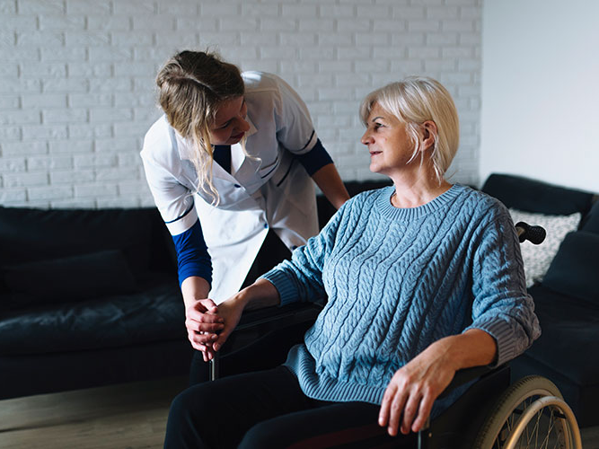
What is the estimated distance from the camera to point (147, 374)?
2.45 meters

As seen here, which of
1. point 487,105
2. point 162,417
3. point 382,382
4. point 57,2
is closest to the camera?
point 382,382

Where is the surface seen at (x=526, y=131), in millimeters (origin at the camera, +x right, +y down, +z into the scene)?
(1211, -496, 3293)

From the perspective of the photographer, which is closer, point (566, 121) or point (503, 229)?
point (503, 229)

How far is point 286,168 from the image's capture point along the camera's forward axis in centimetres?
195

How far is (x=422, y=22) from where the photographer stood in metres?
3.49

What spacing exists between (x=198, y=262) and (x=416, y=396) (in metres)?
0.82

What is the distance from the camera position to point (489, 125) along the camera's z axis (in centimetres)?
362

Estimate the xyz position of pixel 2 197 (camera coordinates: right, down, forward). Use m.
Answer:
(-1.47, -0.14, 3.03)

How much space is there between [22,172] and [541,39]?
268cm

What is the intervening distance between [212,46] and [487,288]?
7.64ft

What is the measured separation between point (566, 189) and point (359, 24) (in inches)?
55.3

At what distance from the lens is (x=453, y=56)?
3572 mm

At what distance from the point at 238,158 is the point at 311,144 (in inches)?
9.9

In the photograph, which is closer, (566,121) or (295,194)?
(295,194)

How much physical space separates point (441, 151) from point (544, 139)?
1.94 metres

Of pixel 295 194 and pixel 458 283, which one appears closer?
pixel 458 283

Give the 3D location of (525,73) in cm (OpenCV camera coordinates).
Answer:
(119, -80, 326)

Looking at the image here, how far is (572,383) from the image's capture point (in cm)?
197

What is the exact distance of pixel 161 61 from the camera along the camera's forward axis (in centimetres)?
313

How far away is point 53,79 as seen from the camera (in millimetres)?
3004

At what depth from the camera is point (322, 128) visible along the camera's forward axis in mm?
3423

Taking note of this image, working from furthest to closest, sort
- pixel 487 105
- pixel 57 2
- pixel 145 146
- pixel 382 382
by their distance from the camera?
pixel 487 105 > pixel 57 2 > pixel 145 146 > pixel 382 382
